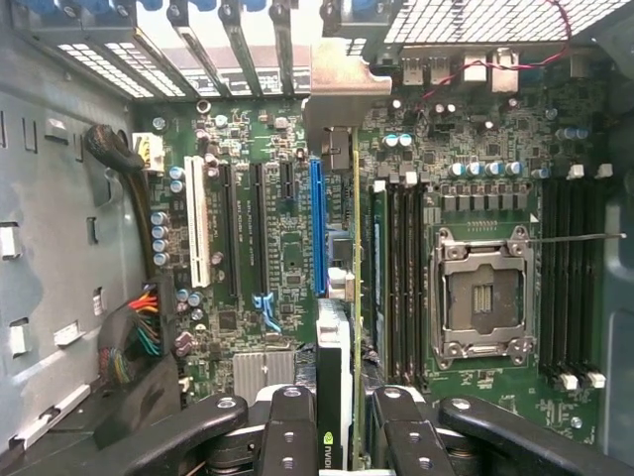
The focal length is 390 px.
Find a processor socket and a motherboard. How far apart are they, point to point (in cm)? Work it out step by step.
Processor socket: pixel (482, 282), depth ≈ 27.7 cm
Motherboard: pixel (482, 307), depth ≈ 27.9 cm
Difference in the image plane ≈ 1.9 cm
Depth difference = 27.9 − 27.7 = 0.2 cm
Total distance = √(difference in the image plane² + depth difference²) = √(1.9² + 0.2²) = 1.9 cm
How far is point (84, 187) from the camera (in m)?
0.202
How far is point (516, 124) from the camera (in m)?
0.270
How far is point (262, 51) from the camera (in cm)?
18.6
